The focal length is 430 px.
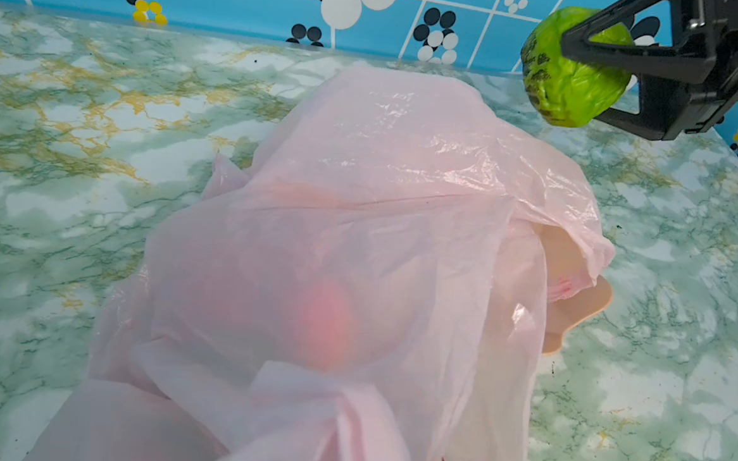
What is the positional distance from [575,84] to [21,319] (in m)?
0.408

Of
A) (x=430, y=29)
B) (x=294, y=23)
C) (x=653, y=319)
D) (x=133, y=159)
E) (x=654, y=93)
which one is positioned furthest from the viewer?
(x=430, y=29)

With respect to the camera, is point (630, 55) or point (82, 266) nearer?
point (630, 55)

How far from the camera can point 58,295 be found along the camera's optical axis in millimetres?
319

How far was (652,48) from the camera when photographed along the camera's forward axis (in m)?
0.238

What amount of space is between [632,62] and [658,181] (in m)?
0.453

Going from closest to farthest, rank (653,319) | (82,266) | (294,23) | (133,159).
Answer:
1. (82,266)
2. (133,159)
3. (653,319)
4. (294,23)

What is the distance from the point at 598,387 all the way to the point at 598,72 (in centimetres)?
27.0

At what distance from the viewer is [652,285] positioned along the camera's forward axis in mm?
485

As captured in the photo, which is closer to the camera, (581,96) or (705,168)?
(581,96)

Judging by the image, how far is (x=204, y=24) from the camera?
1.827 ft

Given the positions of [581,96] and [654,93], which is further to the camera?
[654,93]

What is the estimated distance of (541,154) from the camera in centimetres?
28.7

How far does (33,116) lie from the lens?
399 mm

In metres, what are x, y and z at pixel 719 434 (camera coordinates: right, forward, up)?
(0.335, 0.398, -0.182)

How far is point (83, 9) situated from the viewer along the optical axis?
1.694 ft

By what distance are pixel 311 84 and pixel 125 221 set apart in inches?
10.48

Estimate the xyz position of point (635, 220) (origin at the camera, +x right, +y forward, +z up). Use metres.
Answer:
(0.347, 0.542, 0.012)

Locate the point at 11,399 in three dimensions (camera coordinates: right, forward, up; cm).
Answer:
(-22.7, 27.8, -10.0)

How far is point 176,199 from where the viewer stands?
1.276 feet

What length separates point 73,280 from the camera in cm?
32.8

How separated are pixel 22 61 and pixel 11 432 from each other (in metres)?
0.341

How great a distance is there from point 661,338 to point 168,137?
21.47 inches
